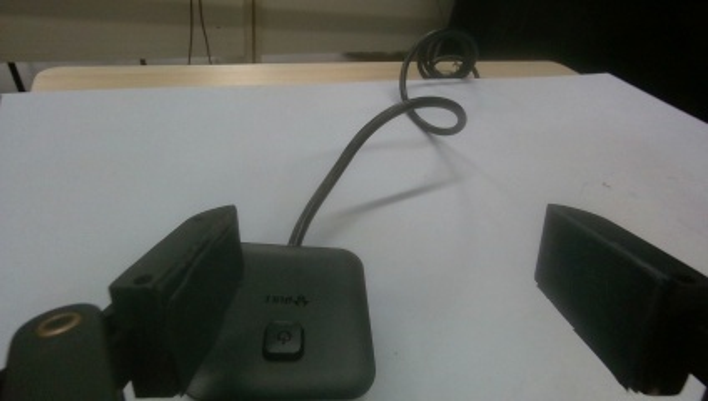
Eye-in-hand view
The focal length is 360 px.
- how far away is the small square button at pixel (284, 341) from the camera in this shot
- Approx. 11.8 cm.
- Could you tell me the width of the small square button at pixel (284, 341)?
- Approx. 1.2 cm.
